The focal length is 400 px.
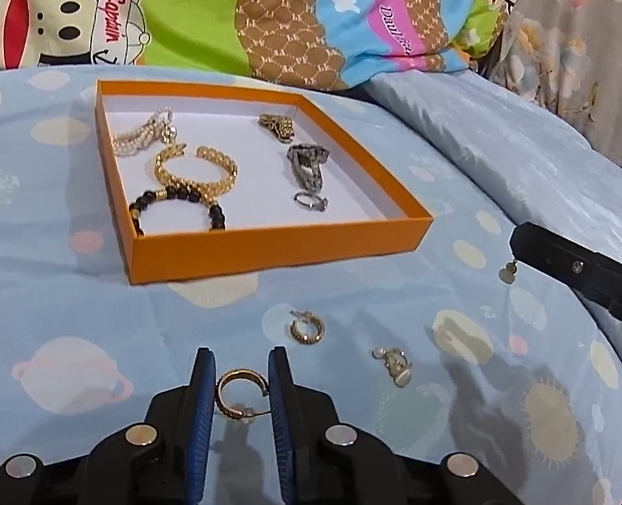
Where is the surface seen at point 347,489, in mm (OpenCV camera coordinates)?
(8, 43, 64)

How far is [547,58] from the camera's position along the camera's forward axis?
987 mm

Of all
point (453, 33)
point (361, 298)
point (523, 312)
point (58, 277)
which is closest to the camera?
point (58, 277)

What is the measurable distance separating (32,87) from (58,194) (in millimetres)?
187

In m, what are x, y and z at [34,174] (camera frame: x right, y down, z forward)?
(-0.178, -0.053, 0.212)

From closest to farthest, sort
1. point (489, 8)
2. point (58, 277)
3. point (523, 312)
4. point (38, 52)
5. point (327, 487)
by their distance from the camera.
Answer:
point (327, 487), point (58, 277), point (523, 312), point (38, 52), point (489, 8)

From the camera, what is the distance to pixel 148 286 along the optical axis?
0.610ft

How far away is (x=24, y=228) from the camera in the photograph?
17.9cm

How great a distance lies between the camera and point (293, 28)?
53.6 cm

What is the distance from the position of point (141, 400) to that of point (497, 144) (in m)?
0.556

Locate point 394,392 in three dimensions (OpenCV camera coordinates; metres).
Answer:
(0.045, 0.071, 0.194)

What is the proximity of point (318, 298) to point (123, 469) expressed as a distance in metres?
0.170

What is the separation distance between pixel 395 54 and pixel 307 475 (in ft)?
2.329

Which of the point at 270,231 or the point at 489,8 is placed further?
the point at 489,8

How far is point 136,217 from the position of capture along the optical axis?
0.208 metres

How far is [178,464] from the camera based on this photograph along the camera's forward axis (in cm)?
6.5

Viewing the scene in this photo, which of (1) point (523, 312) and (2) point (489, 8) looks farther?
(2) point (489, 8)

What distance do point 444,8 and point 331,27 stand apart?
0.391m

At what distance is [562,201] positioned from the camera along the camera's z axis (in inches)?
18.56

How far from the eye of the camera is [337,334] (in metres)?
0.209

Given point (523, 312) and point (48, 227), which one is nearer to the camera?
point (48, 227)

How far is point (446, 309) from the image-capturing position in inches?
10.20

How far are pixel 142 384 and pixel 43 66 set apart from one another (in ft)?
1.402
